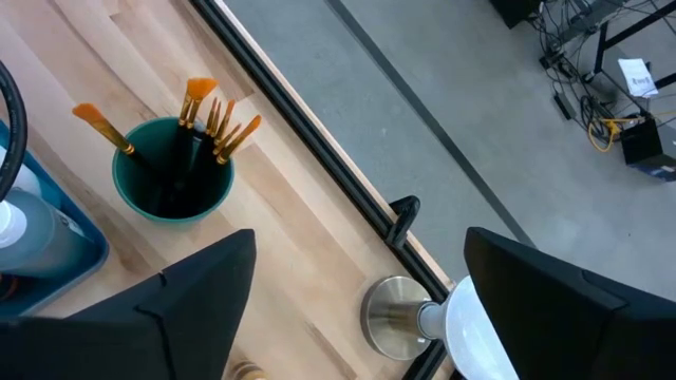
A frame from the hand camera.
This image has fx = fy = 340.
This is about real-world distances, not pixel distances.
Question: Distance of point x=183, y=280 relative to point x=71, y=190?
Answer: distance from point x=71, y=190 to point x=183, y=280 is roughly 350 millimeters

Question: What's the camera depth reading for point x=207, y=265?
Answer: Point x=207, y=265 is at a depth of 79 millimeters.

Question: closest to cam between point x=71, y=190 and point x=183, y=280?
Answer: Depth-wise, of point x=71, y=190 and point x=183, y=280, the nearer is point x=183, y=280.

Question: Tell me how far into the scene point x=483, y=258 sits, measured from the camera.
Answer: Seen from the camera, point x=483, y=258 lies at a depth of 96 millimeters.

Question: I'd like the distance from the camera to point x=463, y=147.
Answer: The distance from the camera to point x=463, y=147 is 1794 millimeters.

Question: How far into the scene is point x=145, y=78, counting from the camera?
Answer: The distance from the camera to point x=145, y=78 is 395 millimeters.

Question: What depth would a depth sensor at the camera report for point x=360, y=323?
Answer: From where the picture was taken, point x=360, y=323 is about 416 millimeters away.

